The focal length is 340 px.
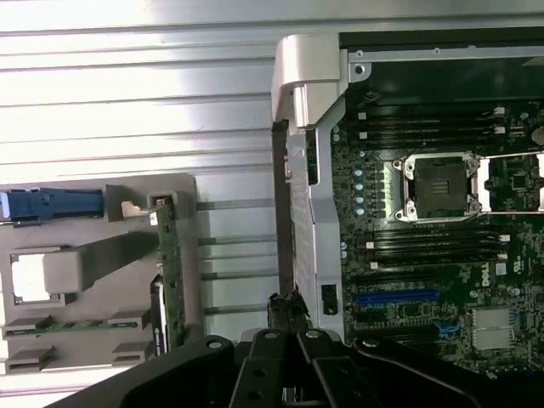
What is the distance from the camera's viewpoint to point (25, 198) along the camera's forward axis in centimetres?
21.9

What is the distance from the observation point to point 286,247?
1.193 feet

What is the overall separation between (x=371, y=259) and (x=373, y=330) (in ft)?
0.268

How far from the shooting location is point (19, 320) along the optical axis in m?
0.360

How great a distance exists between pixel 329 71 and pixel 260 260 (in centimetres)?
23.0

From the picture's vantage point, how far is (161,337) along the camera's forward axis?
29.9 centimetres

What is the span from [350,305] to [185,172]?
0.234 metres

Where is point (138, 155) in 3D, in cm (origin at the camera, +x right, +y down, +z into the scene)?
(-14.8, -5.8, 37.3)

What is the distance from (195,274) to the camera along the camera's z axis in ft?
1.228

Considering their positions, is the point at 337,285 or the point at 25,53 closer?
the point at 337,285

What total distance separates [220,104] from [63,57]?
7.17 inches

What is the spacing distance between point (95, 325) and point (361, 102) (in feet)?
1.193

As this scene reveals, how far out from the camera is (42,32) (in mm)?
366

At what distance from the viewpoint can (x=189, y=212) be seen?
1.217 ft

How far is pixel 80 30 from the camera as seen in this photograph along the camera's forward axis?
1.203 feet

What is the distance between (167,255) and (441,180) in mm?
295

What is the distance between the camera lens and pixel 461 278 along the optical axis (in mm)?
369

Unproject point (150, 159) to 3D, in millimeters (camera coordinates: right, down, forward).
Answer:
(-134, -54, 373)

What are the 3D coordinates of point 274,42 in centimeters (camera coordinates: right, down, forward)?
(0.3, -18.3, 37.0)
